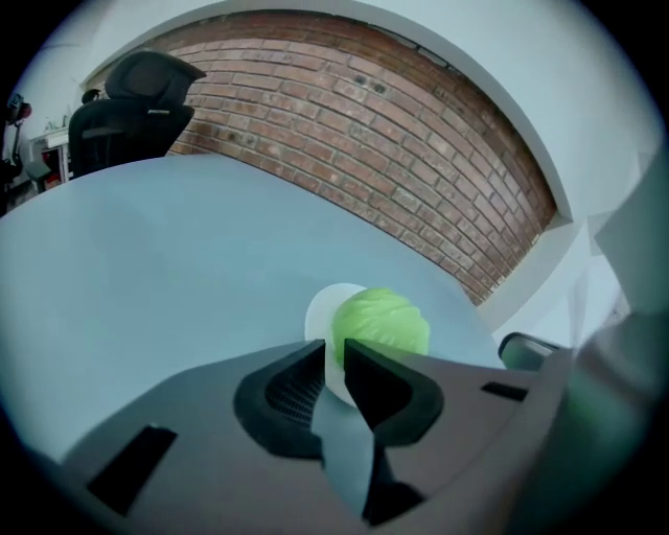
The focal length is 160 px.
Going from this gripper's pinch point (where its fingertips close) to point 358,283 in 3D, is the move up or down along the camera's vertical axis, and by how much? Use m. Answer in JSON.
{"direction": "up", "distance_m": 0.024}

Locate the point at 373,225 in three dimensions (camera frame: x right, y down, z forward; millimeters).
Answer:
(150, -150, 580)

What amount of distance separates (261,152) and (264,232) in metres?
0.473

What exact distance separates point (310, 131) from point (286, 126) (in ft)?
0.294

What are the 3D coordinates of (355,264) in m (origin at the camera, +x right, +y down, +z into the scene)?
(0.039, 0.001, 0.285)

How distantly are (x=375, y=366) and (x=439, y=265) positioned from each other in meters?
0.717

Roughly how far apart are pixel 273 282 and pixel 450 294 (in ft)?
1.673

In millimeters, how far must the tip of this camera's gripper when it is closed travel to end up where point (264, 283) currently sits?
102

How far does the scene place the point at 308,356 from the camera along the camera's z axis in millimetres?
81

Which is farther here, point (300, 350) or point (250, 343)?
point (250, 343)

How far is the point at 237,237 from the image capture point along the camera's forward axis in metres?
0.192

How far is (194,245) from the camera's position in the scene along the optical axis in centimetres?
14.7

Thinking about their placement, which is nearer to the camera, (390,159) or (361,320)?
(361,320)

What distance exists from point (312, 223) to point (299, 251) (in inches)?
4.82

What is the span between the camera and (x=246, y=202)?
0.277 metres

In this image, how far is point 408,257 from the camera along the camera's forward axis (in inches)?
19.12

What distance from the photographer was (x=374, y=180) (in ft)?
1.633

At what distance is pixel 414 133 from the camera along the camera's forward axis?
0.395 metres

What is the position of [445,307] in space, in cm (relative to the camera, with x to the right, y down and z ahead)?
(27.6, 10.7, 33.5)

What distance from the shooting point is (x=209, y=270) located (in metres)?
0.136

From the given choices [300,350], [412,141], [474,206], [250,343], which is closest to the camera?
[300,350]

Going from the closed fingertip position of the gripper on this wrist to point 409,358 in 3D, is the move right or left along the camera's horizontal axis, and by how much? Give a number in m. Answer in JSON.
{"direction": "right", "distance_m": 0.031}

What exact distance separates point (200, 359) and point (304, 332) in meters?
0.088

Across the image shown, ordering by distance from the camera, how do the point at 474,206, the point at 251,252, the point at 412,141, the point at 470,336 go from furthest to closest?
the point at 474,206 → the point at 412,141 → the point at 470,336 → the point at 251,252

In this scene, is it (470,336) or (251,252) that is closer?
(251,252)

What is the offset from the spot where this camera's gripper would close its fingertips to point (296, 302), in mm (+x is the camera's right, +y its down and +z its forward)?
(-48, -13, 52)

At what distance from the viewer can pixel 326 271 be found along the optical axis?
22.9 centimetres
